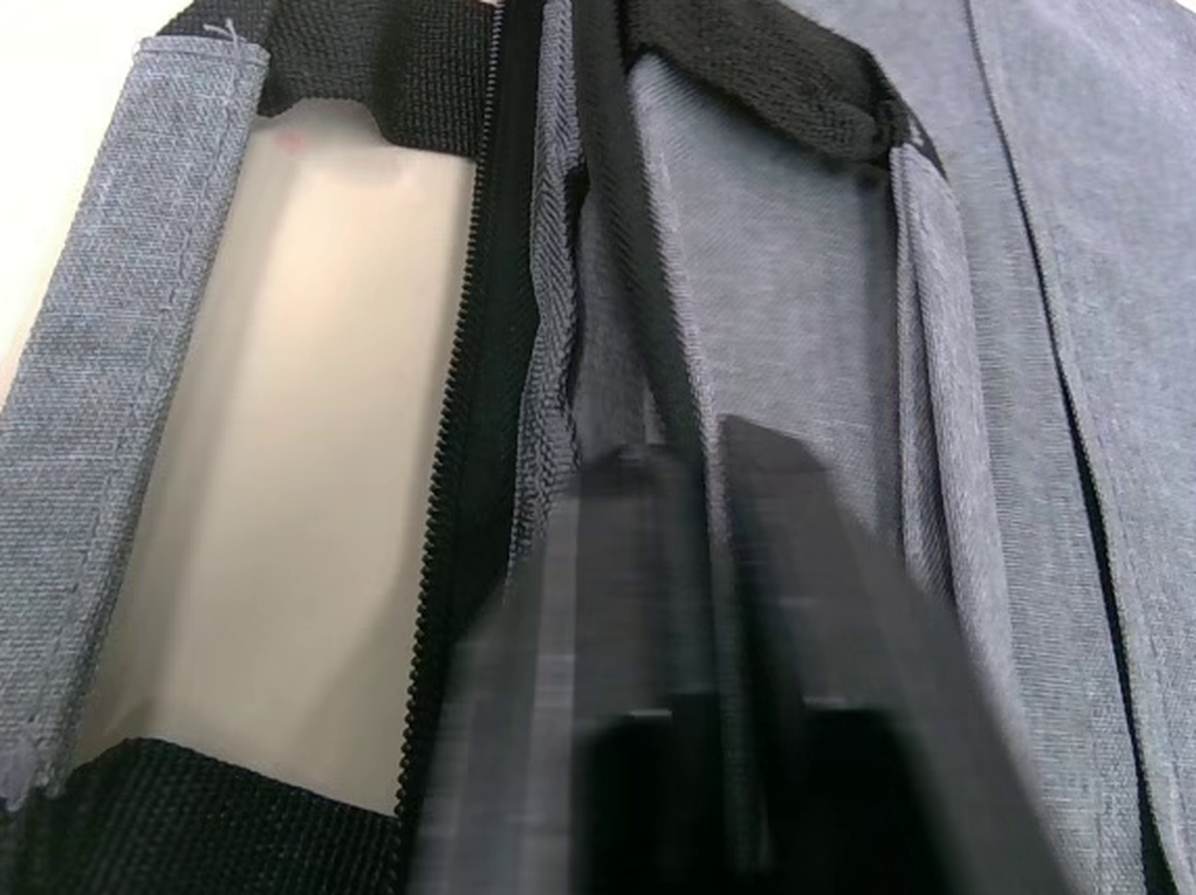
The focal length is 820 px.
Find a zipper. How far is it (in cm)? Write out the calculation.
Location: (501, 186)
Edge pixels: (445, 391), (518, 400)
Size in the image = √((518 − 445)² + (400 − 391)²) = 74 px
Physical size ≈ 1.0 cm
Distance from the camera = focal length × physical size / size in the image = 820 × 1.0 / 74 = 11.1 cm
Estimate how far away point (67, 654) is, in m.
0.079
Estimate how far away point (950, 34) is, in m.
0.185
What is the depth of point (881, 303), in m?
0.127
